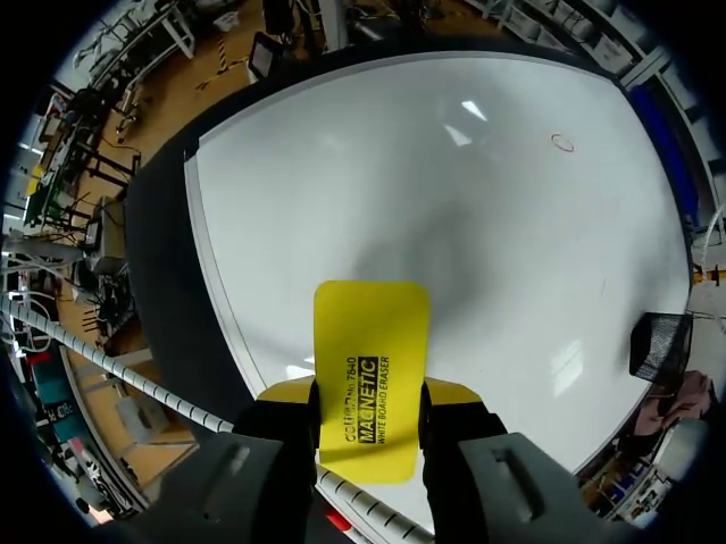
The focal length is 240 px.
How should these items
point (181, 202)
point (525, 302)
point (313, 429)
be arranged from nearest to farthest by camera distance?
point (313, 429) → point (525, 302) → point (181, 202)

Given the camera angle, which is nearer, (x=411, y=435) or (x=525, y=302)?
(x=411, y=435)

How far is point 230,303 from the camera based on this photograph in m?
0.170

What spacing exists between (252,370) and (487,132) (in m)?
0.289

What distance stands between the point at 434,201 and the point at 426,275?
0.056m

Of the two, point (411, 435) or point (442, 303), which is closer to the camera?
point (411, 435)

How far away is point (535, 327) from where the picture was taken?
15.7 cm

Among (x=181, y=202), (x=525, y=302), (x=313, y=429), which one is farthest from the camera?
(x=181, y=202)

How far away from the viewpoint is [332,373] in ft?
0.288

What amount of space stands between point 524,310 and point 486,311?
3.7 cm

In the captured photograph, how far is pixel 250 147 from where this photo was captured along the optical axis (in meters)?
0.178

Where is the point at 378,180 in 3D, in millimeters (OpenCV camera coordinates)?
(12, -69, 170)

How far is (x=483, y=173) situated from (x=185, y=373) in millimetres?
327

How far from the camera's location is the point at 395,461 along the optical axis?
3.23 inches

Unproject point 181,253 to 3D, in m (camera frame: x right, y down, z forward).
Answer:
(-0.170, -0.018, 0.177)

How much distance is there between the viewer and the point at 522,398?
0.504 feet

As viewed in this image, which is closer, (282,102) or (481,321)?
(481,321)

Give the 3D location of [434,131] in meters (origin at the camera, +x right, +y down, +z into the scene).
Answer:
(0.060, -0.120, 0.171)

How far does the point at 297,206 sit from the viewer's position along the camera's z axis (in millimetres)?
172

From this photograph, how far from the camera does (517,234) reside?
6.41 inches

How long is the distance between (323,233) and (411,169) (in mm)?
83

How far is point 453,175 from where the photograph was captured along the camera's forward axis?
0.168 m

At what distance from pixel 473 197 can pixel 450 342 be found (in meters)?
0.112
